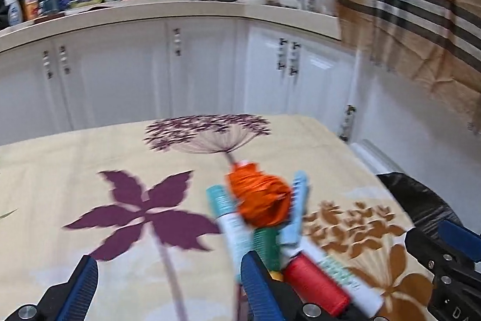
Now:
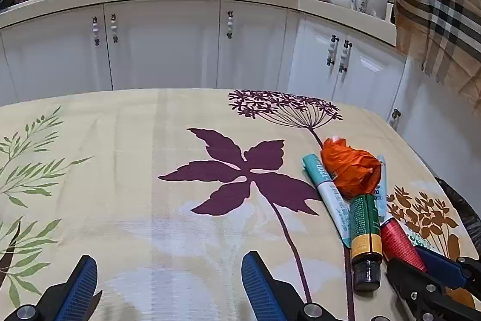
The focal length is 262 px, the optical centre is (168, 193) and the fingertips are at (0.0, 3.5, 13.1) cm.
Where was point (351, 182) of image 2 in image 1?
[256, 208]
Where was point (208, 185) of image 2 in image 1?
[104, 230]
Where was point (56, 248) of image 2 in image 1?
out of view
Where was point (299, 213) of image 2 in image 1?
[190, 251]
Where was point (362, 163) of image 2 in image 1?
[270, 189]
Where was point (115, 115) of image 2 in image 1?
[40, 164]
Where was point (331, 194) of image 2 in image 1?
[230, 227]
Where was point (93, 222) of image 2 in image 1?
[10, 271]
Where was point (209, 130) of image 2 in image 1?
[117, 171]
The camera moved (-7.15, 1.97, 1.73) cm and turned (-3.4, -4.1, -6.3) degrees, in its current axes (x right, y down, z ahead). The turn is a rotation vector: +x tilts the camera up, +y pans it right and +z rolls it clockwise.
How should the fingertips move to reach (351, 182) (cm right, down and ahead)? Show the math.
Same point in image 1: (256, 208)
Lens distortion: too large to triangulate
Estimated depth ≈ 17.4 cm
Right of the camera ≈ 14.8 cm
Down from the camera ≈ -0.9 cm
Offset = (right, down, depth) − fingertips = (14.8, -0.9, 17.4) − (0.0, 3.5, 13.1) = (14.8, -4.4, 4.3) cm
Would the fingertips close on that exact spot? no
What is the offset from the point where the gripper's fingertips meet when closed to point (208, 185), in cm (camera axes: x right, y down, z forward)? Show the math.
Same point in image 1: (104, 230)
Lens distortion: small
With the camera's turn undone = (104, 230) rotated by (3.4, 4.1, 6.3) degrees = (121, 208)
Parallax in x = 121 − 208 = -87 px
Pixels from centre = 121 − 168 = -47 px
Depth = (focal length × move right − pixels from centre × move ahead) ÷ parallax = (262 × (-7.15) − (-47) × 1.73) ÷ (-87) = (-1873.3 − (-81.31)) ÷ (-87) = -1791.99 ÷ (-87) = 20.6 cm
Right of the camera = (x − centre x) × depth ÷ focal length = (208 − 168) × 20.6 ÷ 262 = 3.1 cm
Down from the camera = (y − centre y) × depth ÷ focal length = (185 − 193) × 20.6 ÷ 262 = -0.6 cm
Offset = (right, down, depth) − fingertips = (3.1, -0.6, 20.6) − (0.0, 3.5, 13.1) = (3.1, -4.1, 7.5) cm
Would the fingertips close on that exact spot? no
